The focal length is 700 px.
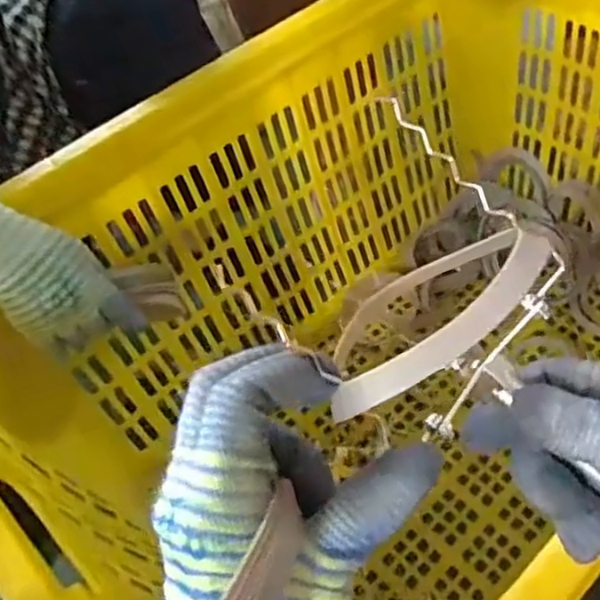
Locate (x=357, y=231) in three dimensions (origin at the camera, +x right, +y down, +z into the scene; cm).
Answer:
(8.5, -9.8, 100.7)

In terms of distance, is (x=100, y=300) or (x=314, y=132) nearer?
(x=100, y=300)

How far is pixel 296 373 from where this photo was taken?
25.3cm

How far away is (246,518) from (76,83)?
2.430 feet

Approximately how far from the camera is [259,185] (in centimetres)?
86.1

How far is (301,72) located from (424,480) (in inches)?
25.85

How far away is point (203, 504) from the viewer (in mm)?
234

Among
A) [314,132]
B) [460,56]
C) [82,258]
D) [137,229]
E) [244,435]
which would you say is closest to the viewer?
[244,435]

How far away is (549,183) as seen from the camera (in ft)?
3.303

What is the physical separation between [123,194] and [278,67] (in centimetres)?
21.9

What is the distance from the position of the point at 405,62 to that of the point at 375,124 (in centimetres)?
8.8

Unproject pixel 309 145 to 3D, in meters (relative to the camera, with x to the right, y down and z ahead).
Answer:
(0.016, -0.188, 0.874)

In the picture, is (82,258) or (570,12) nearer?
(82,258)

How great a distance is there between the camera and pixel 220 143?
31.44 inches

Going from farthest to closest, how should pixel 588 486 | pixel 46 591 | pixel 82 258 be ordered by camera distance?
pixel 82 258 → pixel 46 591 → pixel 588 486

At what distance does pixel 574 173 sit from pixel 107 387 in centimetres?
68.5

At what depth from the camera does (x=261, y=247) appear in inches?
35.73

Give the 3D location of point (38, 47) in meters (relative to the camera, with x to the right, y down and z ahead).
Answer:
(-0.280, -0.278, 0.851)

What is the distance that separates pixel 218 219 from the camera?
84.8cm

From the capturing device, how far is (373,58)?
87.5 centimetres

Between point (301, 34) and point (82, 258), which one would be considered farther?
point (301, 34)

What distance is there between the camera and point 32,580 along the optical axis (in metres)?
0.446

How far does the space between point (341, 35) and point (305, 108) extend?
9.3 centimetres
